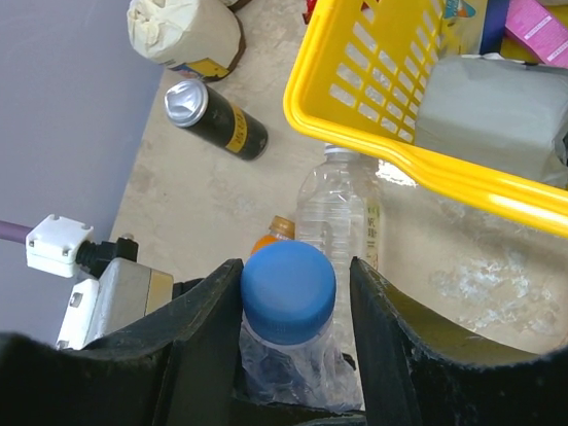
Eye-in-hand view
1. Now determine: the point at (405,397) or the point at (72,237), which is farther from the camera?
the point at (72,237)
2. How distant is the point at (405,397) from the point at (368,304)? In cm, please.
around 3.8 cm
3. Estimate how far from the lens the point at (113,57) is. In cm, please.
around 61.9 cm
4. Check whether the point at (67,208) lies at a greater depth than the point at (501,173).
yes
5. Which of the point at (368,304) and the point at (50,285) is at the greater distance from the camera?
the point at (50,285)
